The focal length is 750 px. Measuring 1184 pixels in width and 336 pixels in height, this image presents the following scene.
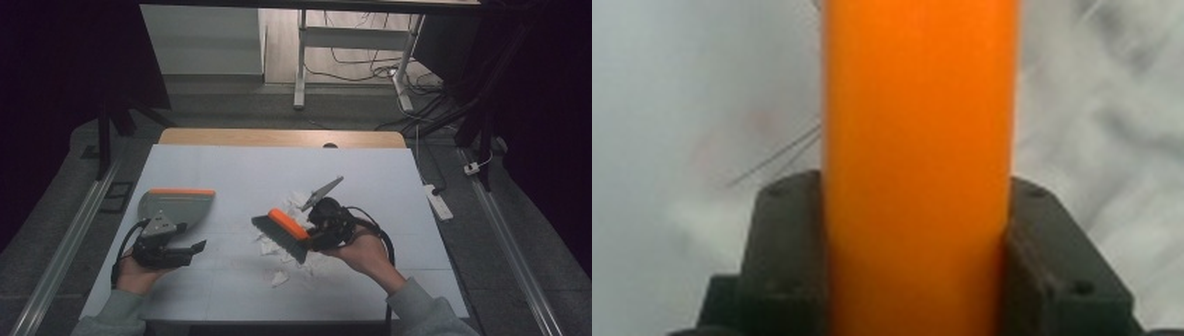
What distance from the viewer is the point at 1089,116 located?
22.3 centimetres

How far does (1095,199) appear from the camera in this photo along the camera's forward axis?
0.708ft

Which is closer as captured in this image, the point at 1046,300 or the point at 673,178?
the point at 1046,300

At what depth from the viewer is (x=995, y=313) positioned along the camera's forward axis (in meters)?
0.092

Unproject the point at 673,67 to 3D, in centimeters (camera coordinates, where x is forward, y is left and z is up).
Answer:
(24.1, 7.0, 3.3)

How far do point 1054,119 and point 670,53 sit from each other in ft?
0.405

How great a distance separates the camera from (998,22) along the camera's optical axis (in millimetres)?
85

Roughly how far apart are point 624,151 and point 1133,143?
155 mm

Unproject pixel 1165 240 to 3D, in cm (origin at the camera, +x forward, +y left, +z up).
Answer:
(21.1, -7.5, -2.0)

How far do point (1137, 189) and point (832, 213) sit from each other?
0.482 ft

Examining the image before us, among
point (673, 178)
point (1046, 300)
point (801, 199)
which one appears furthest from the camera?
point (673, 178)

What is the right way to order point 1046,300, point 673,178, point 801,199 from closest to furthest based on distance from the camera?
point 1046,300, point 801,199, point 673,178

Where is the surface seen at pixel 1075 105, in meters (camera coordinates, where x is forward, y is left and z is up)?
(0.224, -0.054, 0.018)

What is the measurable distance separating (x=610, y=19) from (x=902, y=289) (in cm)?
19.8

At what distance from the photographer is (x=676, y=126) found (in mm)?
236

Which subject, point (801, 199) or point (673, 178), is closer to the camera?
point (801, 199)

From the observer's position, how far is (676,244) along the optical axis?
225 millimetres

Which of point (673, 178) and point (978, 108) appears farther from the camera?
point (673, 178)

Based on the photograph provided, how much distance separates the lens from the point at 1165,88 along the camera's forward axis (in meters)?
0.222

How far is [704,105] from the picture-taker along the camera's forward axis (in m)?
0.237

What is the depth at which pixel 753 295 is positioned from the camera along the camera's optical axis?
7.6 centimetres

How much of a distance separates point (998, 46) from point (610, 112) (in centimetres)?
18.5
